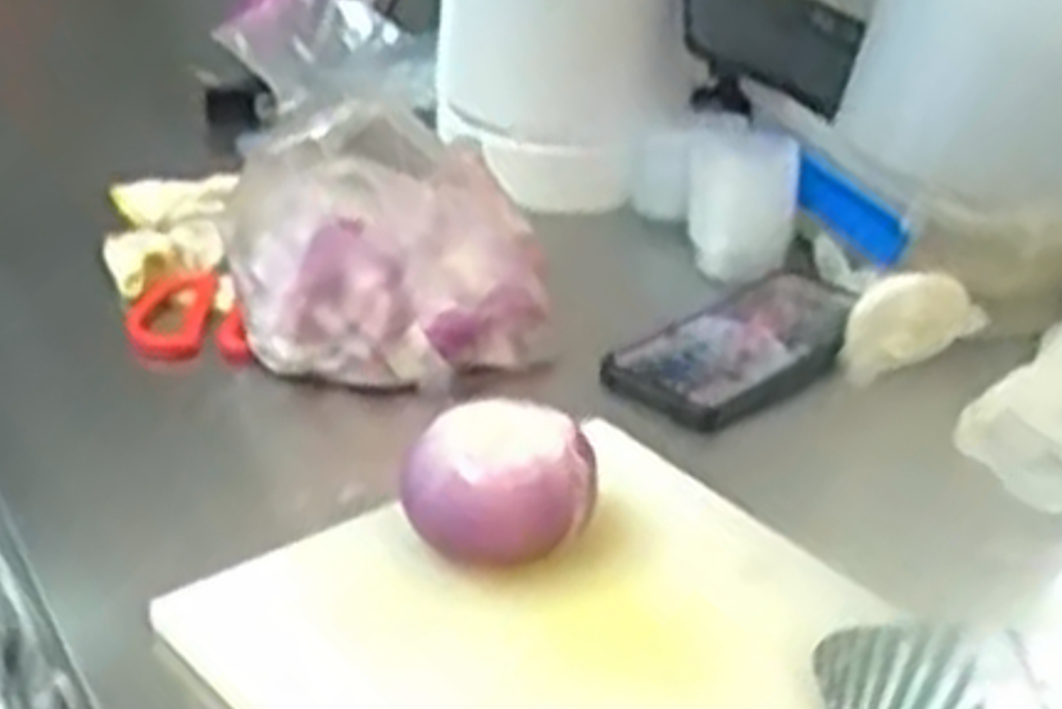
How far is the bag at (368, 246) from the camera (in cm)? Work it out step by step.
Edge pixels: (227, 246), (540, 248)
True size across the view ≈ 17.6 cm
Size in the image = √((540 - 227)² + (248 - 246)²) = 313 px
Focal length ≈ 1780 px
Distance from the camera = focal length · true size / size in the image = 1780 · 17.6 / 313 = 100.1 cm
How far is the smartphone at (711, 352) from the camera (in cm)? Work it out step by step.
Edge pixels: (633, 400), (850, 295)
True size across the view ≈ 13.3 cm
Size in the image = √((850 - 633)² + (400 - 295)²) = 241 px
Distance from the camera = focal length · true size / size in the image = 1780 · 13.3 / 241 = 98.2 cm
